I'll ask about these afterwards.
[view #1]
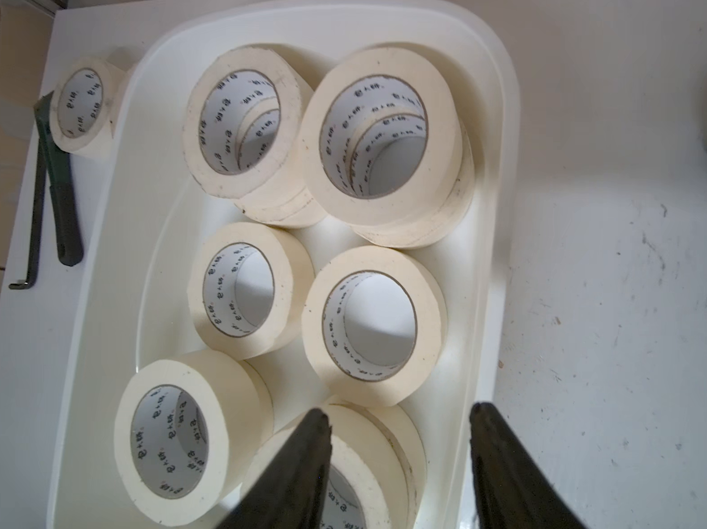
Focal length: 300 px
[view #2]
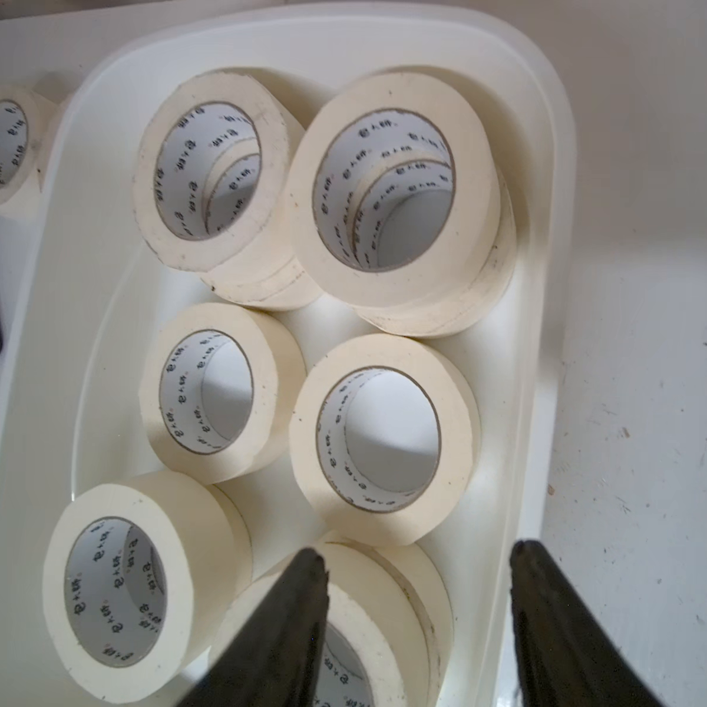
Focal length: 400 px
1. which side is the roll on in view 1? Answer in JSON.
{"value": "left"}
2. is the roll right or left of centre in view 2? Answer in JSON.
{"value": "left"}
